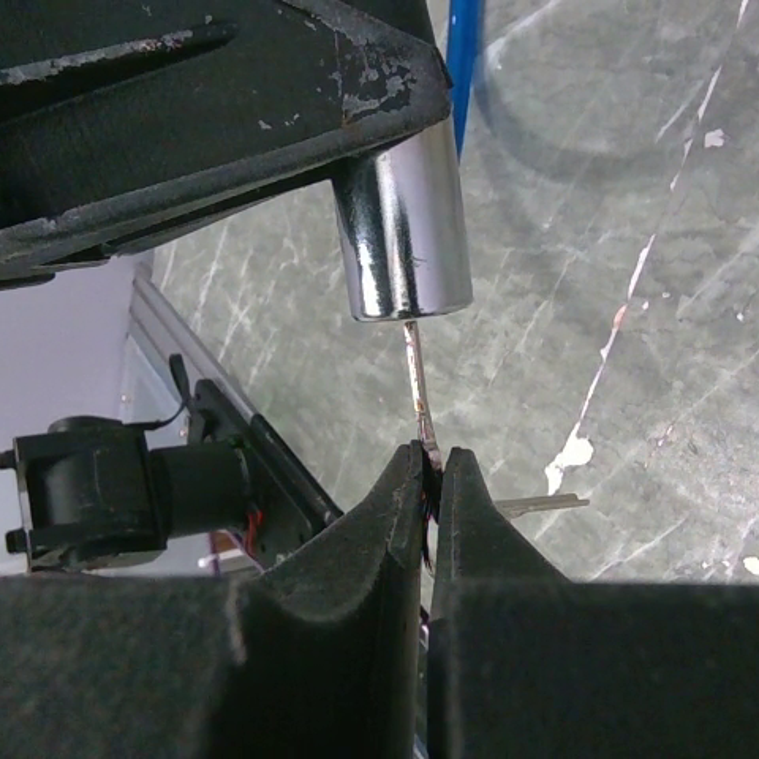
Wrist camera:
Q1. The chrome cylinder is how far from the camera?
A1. Approximately 122 mm.

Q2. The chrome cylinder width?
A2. roughly 23 mm

